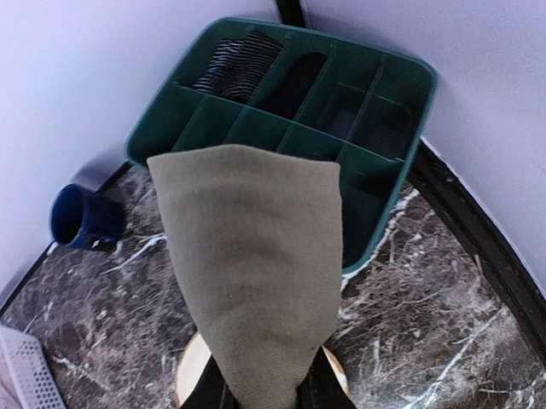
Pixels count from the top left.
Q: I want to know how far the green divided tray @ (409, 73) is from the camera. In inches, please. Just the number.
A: 11
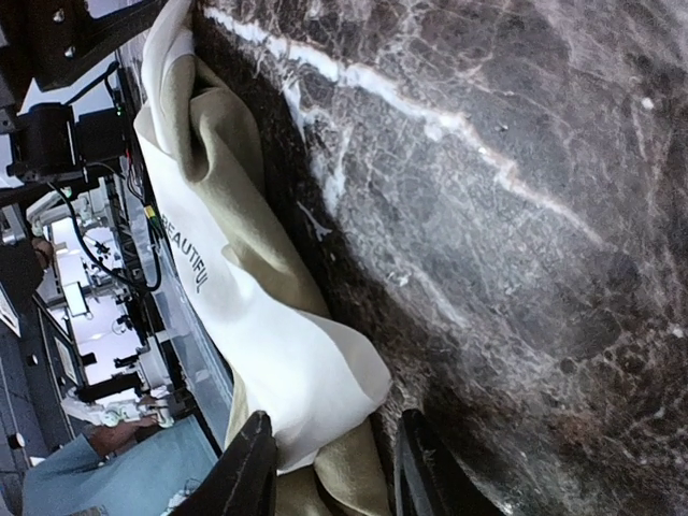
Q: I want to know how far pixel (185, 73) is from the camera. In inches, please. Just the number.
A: 5
